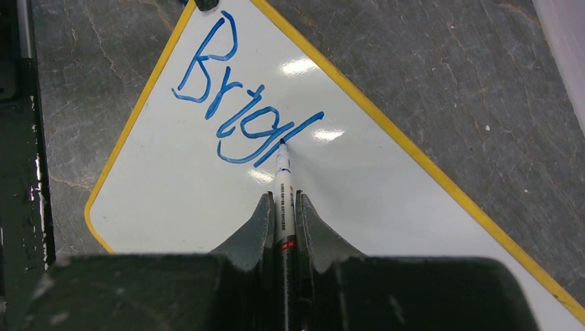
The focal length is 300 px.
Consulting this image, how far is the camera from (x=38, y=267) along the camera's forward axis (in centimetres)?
30.8

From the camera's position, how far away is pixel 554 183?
409 mm

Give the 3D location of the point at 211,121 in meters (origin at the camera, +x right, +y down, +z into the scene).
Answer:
(-0.056, -0.032, 0.209)

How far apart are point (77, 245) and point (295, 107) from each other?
29.3cm

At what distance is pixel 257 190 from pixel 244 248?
135mm

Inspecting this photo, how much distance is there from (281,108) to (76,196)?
277mm

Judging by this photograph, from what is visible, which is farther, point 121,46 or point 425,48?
point 425,48

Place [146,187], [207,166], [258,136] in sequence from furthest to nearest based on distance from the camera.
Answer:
[146,187] → [207,166] → [258,136]

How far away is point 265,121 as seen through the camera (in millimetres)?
193

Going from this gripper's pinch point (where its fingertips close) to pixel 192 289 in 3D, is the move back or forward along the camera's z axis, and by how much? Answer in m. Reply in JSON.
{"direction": "back", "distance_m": 0.118}

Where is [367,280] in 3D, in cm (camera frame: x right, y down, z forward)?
(0.8, 1.2, 3.2)

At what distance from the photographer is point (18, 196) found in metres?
0.317

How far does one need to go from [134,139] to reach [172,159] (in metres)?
0.039

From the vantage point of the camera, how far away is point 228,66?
0.191 metres

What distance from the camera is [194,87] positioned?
0.206m

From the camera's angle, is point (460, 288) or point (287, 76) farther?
point (287, 76)

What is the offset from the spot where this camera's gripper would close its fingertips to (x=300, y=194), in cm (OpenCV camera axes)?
(0.6, -0.4, -1.5)

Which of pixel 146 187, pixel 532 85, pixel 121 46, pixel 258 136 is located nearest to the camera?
pixel 258 136

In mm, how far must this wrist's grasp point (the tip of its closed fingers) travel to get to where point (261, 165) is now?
61

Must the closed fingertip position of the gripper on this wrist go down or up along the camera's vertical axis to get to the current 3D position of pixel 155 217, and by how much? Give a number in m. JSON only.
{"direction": "down", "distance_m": 0.027}

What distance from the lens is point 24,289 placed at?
0.303 m

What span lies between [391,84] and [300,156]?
27.0cm

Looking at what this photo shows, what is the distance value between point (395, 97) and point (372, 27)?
0.351 feet

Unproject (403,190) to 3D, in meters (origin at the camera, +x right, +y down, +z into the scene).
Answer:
(0.066, 0.014, 0.174)

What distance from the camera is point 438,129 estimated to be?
40.0 centimetres

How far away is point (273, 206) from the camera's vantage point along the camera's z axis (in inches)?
4.62

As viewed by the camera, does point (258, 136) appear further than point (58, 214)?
No
